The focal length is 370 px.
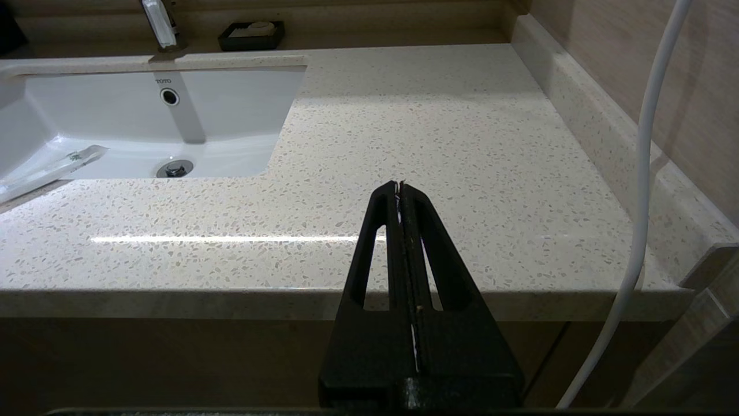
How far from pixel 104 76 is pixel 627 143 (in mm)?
669

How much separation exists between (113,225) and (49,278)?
2.00 inches

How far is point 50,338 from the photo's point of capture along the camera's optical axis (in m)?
0.307

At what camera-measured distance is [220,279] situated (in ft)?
0.786

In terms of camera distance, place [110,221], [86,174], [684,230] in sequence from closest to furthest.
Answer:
[684,230] → [110,221] → [86,174]

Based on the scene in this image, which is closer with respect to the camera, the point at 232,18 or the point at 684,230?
the point at 684,230

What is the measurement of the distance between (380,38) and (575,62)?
0.927 feet

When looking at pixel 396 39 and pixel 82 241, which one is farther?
pixel 396 39

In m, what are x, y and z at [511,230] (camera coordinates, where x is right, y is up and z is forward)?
(0.099, -0.015, 0.264)

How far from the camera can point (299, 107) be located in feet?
1.295

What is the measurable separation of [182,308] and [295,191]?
113 mm

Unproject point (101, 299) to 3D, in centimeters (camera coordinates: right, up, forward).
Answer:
(-18.0, -6.0, 24.5)

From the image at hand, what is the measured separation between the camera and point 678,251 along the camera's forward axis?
0.746 feet

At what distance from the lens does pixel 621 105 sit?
308mm

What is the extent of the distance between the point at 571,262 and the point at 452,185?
0.332ft

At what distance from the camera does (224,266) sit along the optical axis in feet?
0.809

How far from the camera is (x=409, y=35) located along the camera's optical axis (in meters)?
0.555

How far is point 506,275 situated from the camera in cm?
23.8

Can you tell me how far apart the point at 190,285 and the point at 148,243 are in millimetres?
56

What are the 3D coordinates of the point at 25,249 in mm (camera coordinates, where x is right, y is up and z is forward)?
(-251, -29, 267)

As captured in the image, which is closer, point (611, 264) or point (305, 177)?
point (611, 264)

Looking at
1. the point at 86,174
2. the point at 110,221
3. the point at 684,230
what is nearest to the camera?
the point at 684,230

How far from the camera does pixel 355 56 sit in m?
0.484
